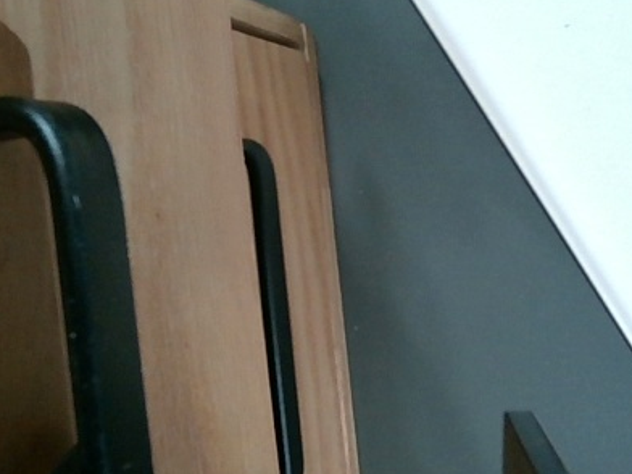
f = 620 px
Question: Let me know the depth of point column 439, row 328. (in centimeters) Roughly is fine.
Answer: That's 38 cm.

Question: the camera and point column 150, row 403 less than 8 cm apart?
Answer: no

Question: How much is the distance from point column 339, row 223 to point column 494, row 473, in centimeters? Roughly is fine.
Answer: That's roughly 18 cm.

